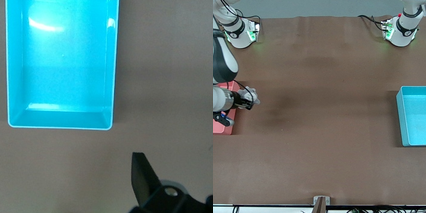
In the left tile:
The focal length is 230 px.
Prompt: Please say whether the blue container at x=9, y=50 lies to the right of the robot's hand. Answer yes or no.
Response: No.

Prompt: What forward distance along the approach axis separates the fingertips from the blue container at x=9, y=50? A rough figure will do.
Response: 37cm.

